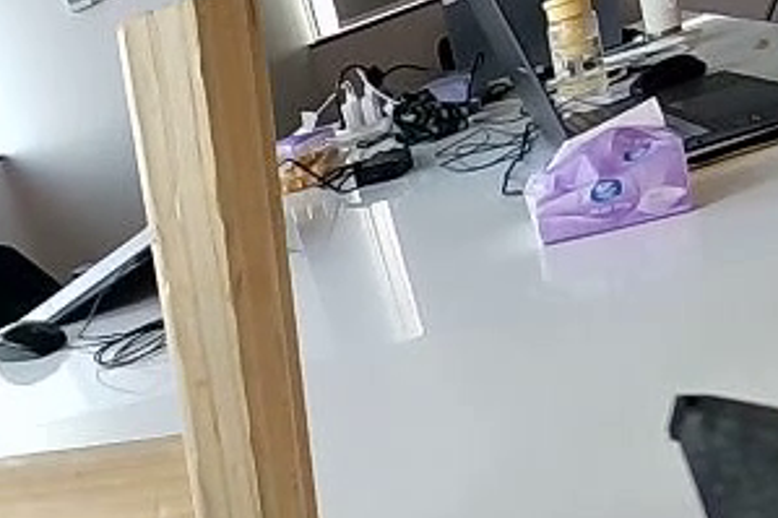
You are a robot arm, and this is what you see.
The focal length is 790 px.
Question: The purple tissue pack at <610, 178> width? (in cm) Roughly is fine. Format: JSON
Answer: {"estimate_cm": 8}

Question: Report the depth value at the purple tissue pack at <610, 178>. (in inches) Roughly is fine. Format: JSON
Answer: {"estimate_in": 25}

